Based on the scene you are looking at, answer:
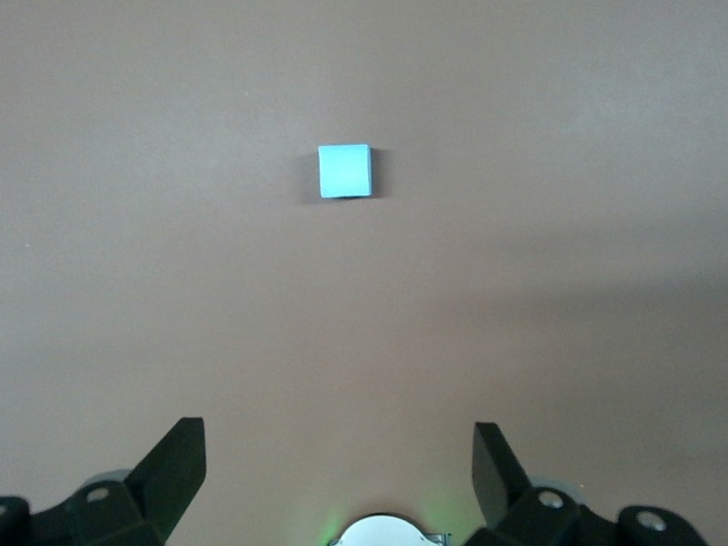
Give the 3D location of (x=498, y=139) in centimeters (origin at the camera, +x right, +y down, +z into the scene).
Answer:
(17.3, -17.2, 58.7)

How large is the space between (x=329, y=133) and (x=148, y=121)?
243mm

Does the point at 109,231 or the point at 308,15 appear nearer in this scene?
the point at 308,15

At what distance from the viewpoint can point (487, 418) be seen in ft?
2.147

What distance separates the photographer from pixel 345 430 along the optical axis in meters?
0.671

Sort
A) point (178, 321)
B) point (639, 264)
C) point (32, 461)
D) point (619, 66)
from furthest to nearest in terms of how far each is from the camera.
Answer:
point (32, 461)
point (178, 321)
point (639, 264)
point (619, 66)

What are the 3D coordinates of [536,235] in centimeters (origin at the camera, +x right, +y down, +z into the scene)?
(23.0, -4.9, 60.5)

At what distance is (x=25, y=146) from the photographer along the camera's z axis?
0.623 metres

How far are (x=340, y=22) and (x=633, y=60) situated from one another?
368mm

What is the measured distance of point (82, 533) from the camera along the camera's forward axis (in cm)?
9.1

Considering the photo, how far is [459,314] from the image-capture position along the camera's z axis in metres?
0.630

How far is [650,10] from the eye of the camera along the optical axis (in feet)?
1.803

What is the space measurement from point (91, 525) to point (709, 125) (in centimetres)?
72.5

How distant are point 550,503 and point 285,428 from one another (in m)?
0.621

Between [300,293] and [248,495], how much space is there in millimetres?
334

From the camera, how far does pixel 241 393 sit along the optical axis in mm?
669

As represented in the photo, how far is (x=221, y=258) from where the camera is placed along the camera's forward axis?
2.084ft

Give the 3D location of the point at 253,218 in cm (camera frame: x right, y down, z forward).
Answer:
(-15.0, -7.4, 62.3)

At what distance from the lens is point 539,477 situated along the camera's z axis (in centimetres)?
66.6

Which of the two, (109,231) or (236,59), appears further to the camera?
(109,231)

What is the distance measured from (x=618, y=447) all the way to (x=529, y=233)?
0.342m

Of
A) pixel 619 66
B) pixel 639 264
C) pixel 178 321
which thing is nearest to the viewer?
pixel 619 66
